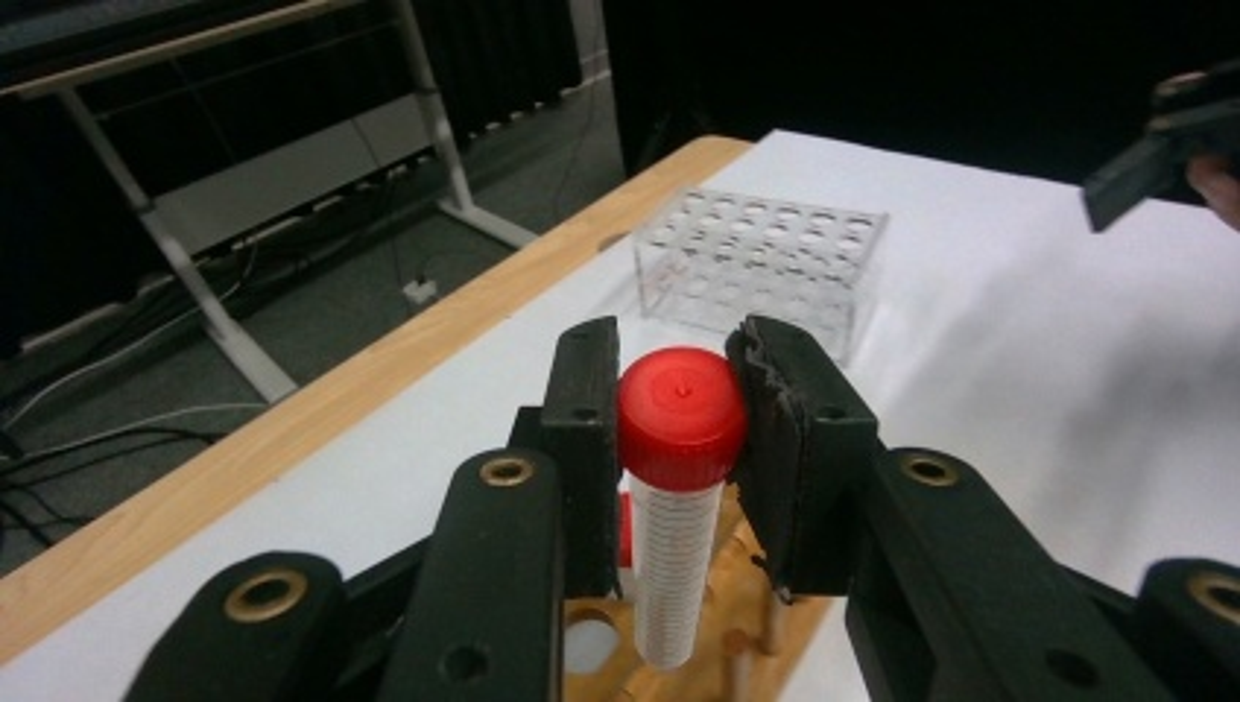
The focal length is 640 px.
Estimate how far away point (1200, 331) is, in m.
0.399
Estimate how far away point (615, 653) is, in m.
0.209
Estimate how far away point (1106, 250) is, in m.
0.474
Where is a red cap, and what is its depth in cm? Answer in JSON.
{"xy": [682, 405], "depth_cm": 9.0}
